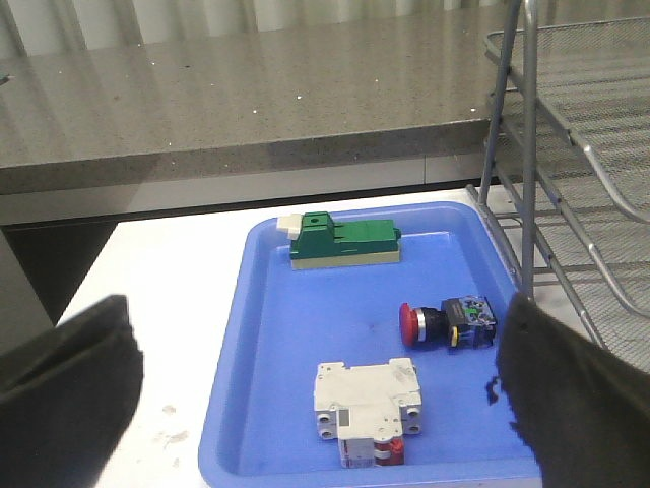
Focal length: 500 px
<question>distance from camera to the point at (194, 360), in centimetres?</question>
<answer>Its depth is about 45.1 centimetres.</answer>
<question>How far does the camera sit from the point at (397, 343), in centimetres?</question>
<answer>43.8 centimetres from the camera.</answer>
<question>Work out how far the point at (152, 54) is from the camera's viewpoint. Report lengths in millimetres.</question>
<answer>It's about 1048 millimetres away.</answer>
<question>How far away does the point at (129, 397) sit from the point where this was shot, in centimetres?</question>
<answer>The camera is 9.1 centimetres from the point at (129, 397).</answer>
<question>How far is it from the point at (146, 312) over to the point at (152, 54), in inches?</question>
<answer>approx 28.2 inches</answer>
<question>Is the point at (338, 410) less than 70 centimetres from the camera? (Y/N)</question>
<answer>Y.</answer>
